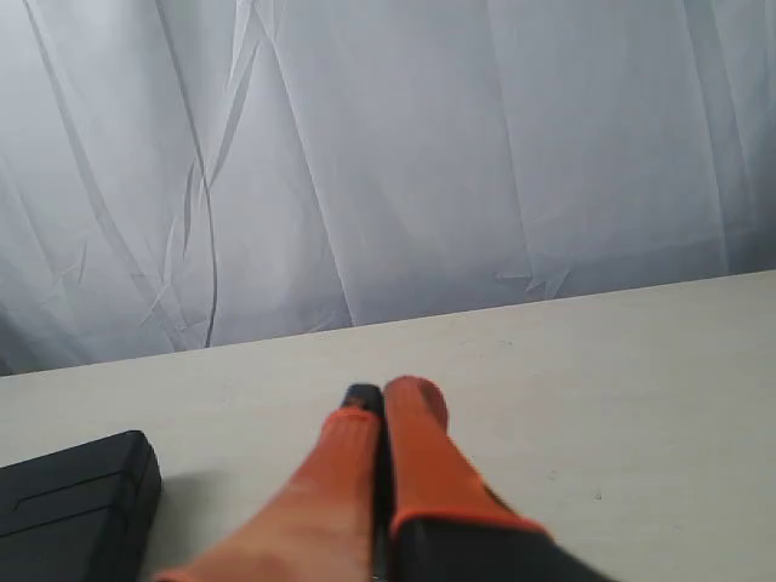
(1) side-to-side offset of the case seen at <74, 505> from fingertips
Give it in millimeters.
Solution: 220 mm left
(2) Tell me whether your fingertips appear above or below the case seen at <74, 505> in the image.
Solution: Above
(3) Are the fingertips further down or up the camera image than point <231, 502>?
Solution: Up
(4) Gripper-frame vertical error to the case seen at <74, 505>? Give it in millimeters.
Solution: 239 mm down
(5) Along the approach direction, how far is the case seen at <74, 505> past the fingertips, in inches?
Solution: Around 9.7 in
